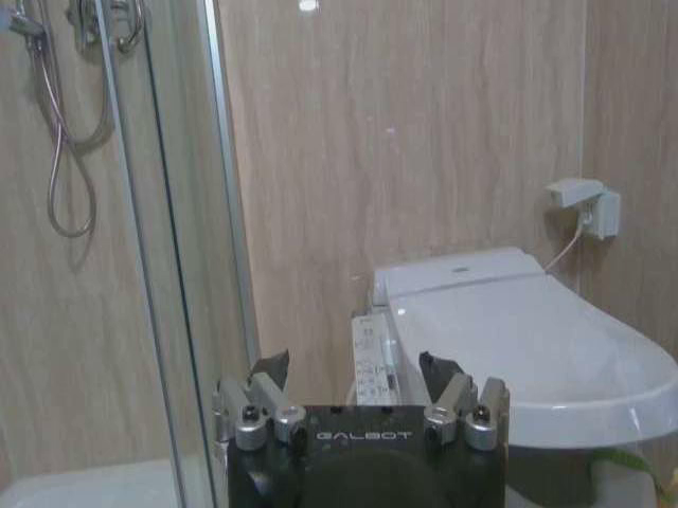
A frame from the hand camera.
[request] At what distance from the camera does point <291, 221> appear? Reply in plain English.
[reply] Roughly 42.3 in from the viewpoint.
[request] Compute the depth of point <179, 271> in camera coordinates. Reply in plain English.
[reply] Roughly 27.5 in from the viewpoint.
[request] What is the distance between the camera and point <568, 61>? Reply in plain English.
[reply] Looks like 41.4 in.
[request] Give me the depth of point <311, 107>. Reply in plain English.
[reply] Roughly 40.2 in.
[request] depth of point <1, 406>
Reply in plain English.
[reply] Approximately 45.0 in.
